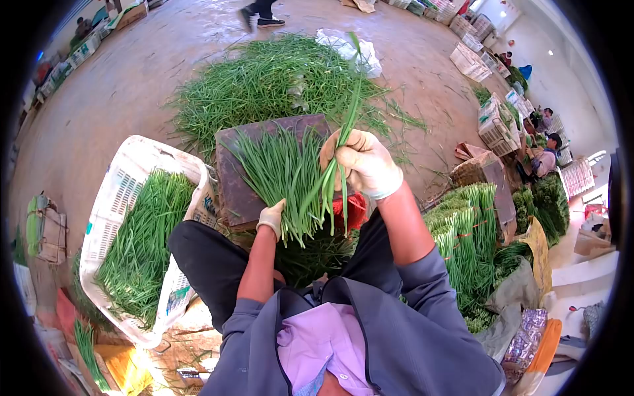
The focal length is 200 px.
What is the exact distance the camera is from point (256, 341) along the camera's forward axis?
0.799ft

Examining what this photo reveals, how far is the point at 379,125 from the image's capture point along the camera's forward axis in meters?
1.16

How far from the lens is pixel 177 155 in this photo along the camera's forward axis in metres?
0.54

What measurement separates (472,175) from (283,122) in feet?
3.83

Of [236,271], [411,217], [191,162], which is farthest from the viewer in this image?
[191,162]

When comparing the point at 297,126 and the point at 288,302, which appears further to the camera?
the point at 297,126

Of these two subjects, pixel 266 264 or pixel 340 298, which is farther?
pixel 266 264

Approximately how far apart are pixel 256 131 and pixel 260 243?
1.380 feet

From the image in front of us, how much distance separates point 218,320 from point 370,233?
19.44 inches

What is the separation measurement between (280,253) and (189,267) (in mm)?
444

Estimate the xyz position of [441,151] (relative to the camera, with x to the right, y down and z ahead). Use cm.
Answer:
(91.9, -34.7, 124.4)

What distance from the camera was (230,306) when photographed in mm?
415

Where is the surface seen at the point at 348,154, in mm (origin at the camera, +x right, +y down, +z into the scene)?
(42, -57, 250)

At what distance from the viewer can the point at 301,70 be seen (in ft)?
3.06

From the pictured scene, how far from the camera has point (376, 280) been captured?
0.51 metres

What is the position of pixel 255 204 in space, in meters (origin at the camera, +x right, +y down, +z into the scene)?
(-0.188, 0.016, 0.624)

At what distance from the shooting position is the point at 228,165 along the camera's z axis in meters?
0.65

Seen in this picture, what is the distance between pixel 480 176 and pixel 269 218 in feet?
4.14

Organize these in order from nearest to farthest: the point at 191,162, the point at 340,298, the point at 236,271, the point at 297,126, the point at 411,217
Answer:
the point at 411,217
the point at 340,298
the point at 236,271
the point at 191,162
the point at 297,126

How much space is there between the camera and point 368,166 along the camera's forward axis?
264 millimetres

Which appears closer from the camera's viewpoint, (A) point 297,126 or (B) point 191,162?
(B) point 191,162

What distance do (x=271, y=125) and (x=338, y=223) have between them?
503mm

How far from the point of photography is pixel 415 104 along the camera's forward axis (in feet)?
4.37
